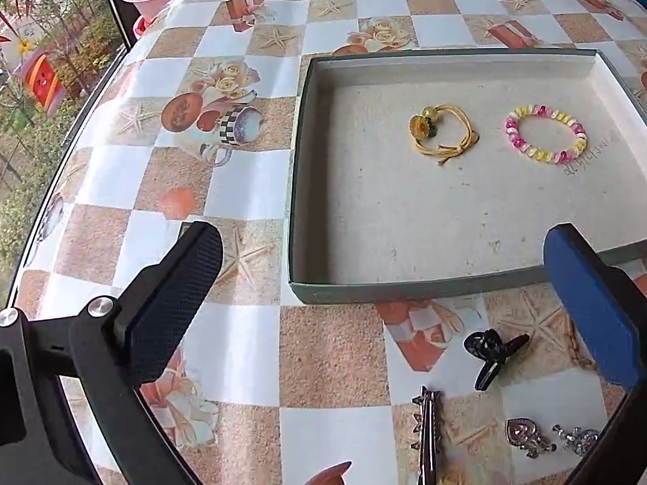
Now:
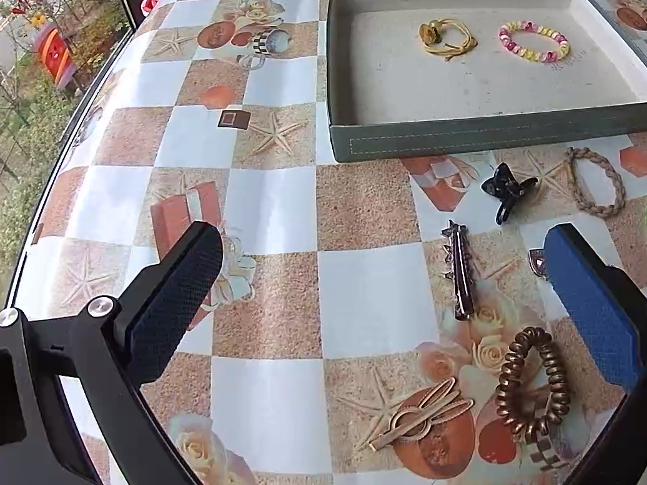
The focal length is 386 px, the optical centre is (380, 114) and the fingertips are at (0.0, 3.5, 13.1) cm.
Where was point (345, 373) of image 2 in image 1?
out of view
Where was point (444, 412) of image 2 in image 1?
out of view
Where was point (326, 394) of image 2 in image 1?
out of view
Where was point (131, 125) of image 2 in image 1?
[90, 229]
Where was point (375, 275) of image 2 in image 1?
[339, 437]
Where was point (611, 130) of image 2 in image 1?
[623, 258]
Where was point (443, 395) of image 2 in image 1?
out of view
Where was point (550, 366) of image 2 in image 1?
out of view
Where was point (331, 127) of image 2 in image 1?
[291, 279]
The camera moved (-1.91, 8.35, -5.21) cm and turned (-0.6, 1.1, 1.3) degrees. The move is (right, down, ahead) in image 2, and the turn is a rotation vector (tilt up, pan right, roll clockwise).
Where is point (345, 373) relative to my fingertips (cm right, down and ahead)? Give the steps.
In image 1: out of view, so can't triangulate
Depth ≈ 16.8 cm
Right of the camera ≈ -1.8 cm
Down from the camera ≈ 13.5 cm
Offset = (right, down, depth) - fingertips = (-1.8, 13.5, 16.8) - (0.0, 3.5, 13.1) = (-1.8, 10.0, 3.7) cm
Between the fingers? no
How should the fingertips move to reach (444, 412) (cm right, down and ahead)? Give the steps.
In image 1: out of view, so can't triangulate
Depth ≈ 15.0 cm
Right of the camera ≈ 3.2 cm
Down from the camera ≈ 15.0 cm
Offset = (right, down, depth) - fingertips = (3.2, 15.0, 15.0) - (0.0, 3.5, 13.1) = (3.2, 11.5, 1.9) cm
Between the fingers? no
